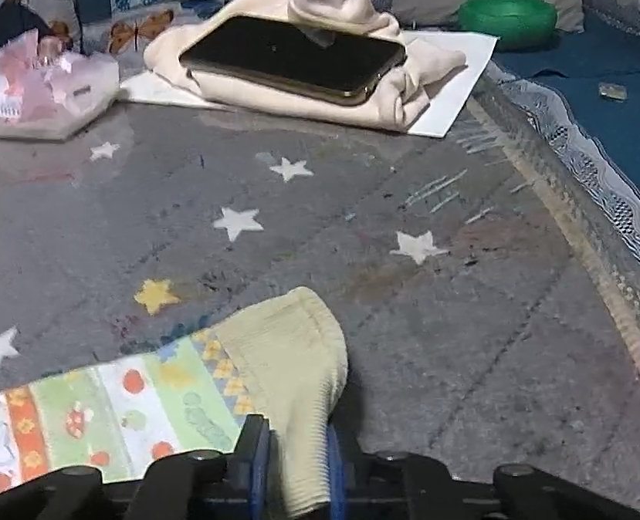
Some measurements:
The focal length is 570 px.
> Can you tell how far the point at [377, 406] is from the camera? Tell me briefly.
About 18.7 cm from the camera.
> Which of the point at [300, 155] and the point at [594, 319] is at the front, depth-wise? Tell me briefly.
The point at [594, 319] is closest.
> What's the camera depth reading for the point at [218, 21]? Tell me briefly.
46.7 cm from the camera.
> What's farther from the viewpoint: the point at [406, 115] or the point at [167, 272]? Tell me briefly.
The point at [406, 115] is further away.
> In this picture, how far from the camera is the point at [380, 475]? Tell me briefly.
It's roughly 9.6 cm from the lens.
> How much is the distance from the point at [594, 319] to the point at [406, 115]? Tell me briefly.
That's roughly 18.6 cm.
